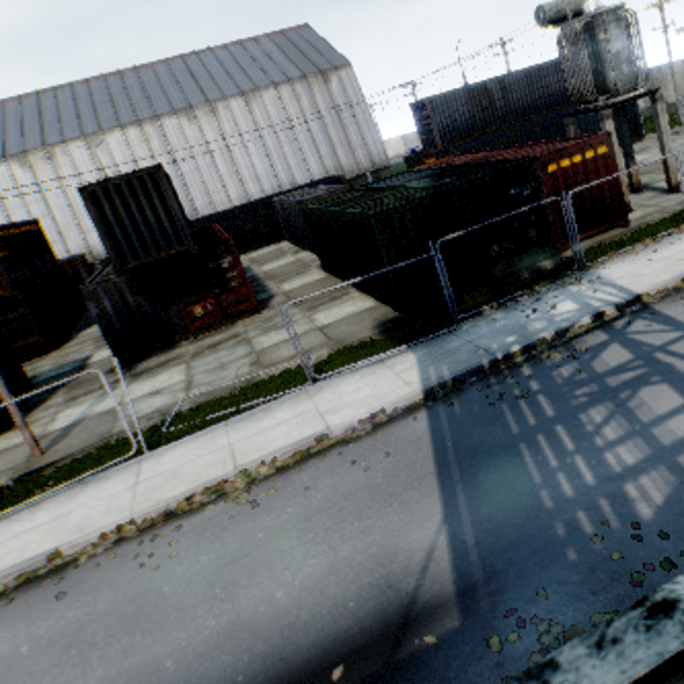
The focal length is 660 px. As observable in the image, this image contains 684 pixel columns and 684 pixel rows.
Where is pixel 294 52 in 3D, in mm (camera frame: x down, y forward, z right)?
(-27528, 63384, -4061)

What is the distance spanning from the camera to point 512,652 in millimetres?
6455

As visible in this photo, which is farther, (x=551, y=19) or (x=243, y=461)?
(x=551, y=19)

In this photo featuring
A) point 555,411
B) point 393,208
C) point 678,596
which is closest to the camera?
point 678,596

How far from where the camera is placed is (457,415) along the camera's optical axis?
11.9 metres

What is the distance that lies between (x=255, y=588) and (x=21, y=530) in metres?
6.51

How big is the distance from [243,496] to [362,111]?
175 ft

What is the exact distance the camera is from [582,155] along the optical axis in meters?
18.6

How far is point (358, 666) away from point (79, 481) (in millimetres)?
10169

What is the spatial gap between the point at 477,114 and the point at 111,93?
38673 millimetres

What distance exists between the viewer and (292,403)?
14986mm

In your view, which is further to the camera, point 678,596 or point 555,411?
point 555,411

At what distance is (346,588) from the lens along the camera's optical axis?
8475 mm

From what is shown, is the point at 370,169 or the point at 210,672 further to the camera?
the point at 370,169

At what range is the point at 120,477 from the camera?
47.5ft

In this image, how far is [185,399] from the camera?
18.2 metres

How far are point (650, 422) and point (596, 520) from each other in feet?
7.73

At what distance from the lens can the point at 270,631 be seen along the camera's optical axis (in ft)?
27.2

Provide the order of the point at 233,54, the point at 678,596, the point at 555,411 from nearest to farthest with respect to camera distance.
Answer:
1. the point at 678,596
2. the point at 555,411
3. the point at 233,54

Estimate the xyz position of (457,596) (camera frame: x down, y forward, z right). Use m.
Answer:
(2.93, 7.51, 1.36)

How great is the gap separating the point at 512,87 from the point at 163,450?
31.4 meters

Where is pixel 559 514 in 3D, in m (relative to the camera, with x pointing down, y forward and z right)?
(2.21, 8.12, 2.81)

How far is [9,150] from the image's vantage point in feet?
186
